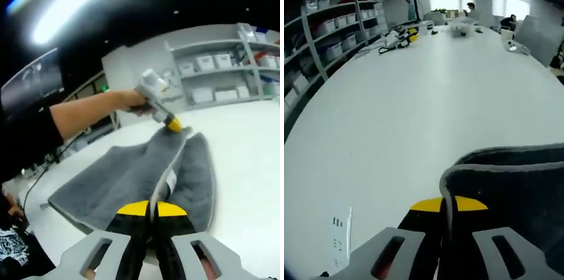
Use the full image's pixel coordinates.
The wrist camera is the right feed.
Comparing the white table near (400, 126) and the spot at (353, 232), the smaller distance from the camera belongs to the spot at (353, 232).
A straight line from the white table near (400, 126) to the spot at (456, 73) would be 21.2 cm long.
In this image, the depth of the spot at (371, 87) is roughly 36.5 cm.
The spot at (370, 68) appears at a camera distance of 48.1 cm.
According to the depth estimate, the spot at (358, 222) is 15.5 cm from the camera.
